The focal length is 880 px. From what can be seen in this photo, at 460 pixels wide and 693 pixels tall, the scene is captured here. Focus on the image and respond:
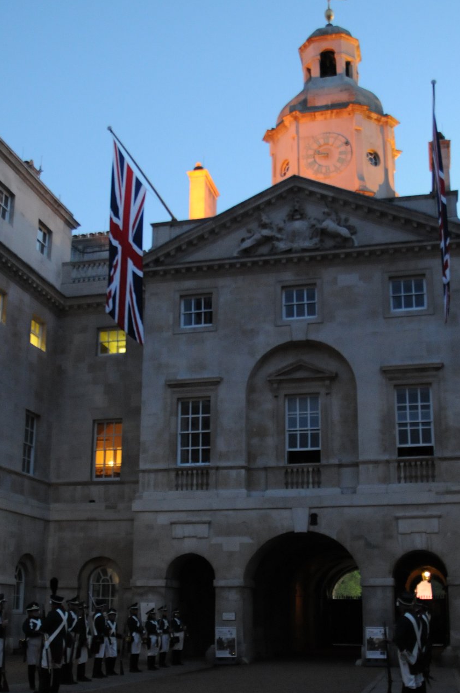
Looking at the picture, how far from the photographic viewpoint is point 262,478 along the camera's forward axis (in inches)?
1182

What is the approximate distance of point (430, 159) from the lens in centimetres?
3816

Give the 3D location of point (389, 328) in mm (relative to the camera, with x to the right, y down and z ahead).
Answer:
(5458, -612, 30460)

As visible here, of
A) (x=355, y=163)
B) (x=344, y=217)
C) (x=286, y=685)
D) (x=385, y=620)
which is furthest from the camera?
(x=355, y=163)

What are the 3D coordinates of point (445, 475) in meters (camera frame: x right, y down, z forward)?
(6.96, 4.17, 28.33)

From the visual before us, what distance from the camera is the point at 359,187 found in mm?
48322

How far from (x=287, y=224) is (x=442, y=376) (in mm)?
8019

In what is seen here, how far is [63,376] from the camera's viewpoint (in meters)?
36.4

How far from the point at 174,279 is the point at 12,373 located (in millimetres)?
6895

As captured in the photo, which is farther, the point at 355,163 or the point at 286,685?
the point at 355,163

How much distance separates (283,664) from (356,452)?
24.4 ft

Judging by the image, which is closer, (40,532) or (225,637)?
(225,637)

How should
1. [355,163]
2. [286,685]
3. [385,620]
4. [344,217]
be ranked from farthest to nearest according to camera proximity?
[355,163], [344,217], [385,620], [286,685]

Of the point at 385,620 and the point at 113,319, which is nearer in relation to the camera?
the point at 385,620

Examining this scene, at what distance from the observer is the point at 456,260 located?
3042cm

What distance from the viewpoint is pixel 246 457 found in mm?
30136

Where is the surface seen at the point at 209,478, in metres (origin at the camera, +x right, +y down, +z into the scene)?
(-0.70, 4.53, 30.18)

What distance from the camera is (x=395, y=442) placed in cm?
2924

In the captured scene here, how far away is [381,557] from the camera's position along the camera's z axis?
27893 millimetres

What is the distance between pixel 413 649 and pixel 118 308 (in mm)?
15545

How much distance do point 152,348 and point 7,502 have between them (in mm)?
7563

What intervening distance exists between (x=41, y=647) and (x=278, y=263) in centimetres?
1784

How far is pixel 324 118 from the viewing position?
49948 millimetres
